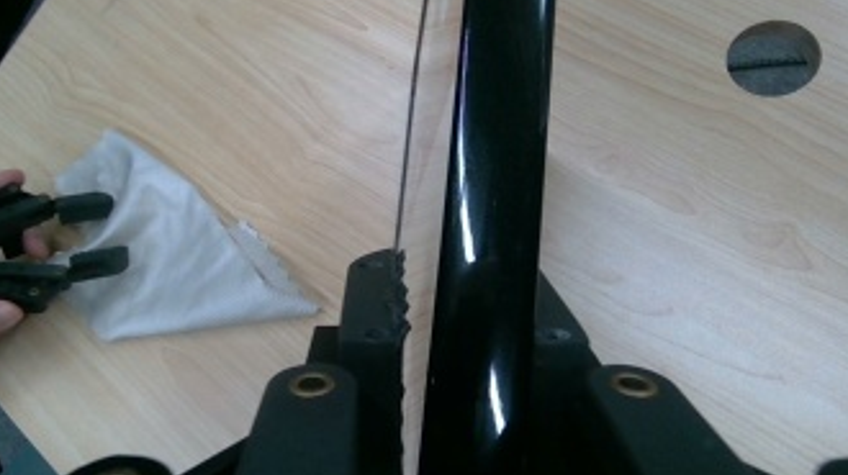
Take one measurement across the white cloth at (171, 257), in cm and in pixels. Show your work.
True size ≈ 13.5 cm
Edge pixels: (94, 331), (218, 214)
Size in the image = √((218 - 94)² + (331 - 214)²) = 170 px
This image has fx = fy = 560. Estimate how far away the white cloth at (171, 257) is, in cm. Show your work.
Distance from the camera = focal length × true size / size in the image = 560 × 13.5 / 170 = 44.5 cm
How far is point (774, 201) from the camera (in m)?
0.32
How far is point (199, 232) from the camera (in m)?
0.42
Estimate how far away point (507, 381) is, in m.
0.07
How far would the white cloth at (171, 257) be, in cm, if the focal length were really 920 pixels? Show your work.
Distance from the camera = focal length × true size / size in the image = 920 × 13.5 / 170 = 73.1 cm
